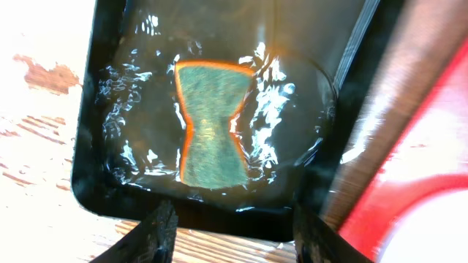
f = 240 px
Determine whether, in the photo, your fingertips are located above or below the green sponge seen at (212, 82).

Below

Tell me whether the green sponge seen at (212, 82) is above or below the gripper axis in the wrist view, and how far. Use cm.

3.1 cm up

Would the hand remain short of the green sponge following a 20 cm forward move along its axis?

Nope

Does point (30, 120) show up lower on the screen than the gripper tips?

Nope

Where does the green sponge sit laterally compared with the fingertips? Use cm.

1.4 cm to the left

